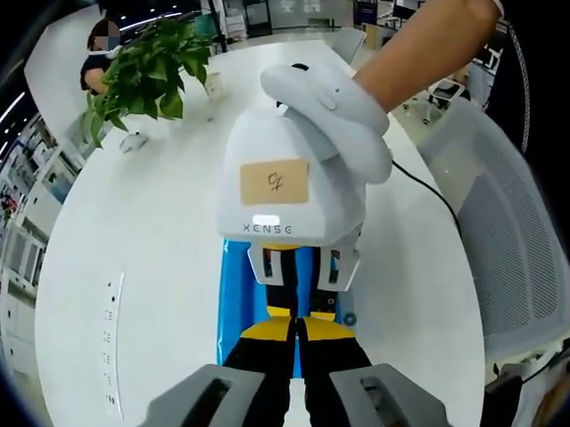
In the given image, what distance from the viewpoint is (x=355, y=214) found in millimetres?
86

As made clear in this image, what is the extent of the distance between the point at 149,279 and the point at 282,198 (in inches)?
12.24

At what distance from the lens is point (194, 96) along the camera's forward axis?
650 mm

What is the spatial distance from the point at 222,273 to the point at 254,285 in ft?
0.182

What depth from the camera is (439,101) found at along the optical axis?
1592 mm

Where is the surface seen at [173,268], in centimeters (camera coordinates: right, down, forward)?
(-16.9, 8.0, 27.6)

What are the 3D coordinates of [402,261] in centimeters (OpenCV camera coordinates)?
(15.7, 6.3, 24.3)

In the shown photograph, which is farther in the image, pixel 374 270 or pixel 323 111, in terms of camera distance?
pixel 374 270

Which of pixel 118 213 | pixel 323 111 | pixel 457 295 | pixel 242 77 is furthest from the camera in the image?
pixel 242 77

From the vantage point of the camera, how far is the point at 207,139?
452mm

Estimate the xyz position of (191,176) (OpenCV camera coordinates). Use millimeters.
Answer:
(-187, -75, 383)

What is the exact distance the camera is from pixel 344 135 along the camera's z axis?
0.061 metres

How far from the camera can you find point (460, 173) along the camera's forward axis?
288 millimetres

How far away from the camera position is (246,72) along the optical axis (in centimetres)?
74.1

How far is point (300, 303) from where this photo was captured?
0.229 meters

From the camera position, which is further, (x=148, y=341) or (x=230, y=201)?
(x=148, y=341)

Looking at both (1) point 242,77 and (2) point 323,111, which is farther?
(1) point 242,77

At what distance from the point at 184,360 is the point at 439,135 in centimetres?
57.3

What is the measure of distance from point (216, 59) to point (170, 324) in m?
1.503

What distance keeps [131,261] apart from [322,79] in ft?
1.278

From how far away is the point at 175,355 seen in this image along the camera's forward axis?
0.661 ft

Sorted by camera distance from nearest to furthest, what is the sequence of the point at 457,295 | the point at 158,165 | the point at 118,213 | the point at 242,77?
1. the point at 457,295
2. the point at 118,213
3. the point at 158,165
4. the point at 242,77

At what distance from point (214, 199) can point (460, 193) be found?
1.493 ft
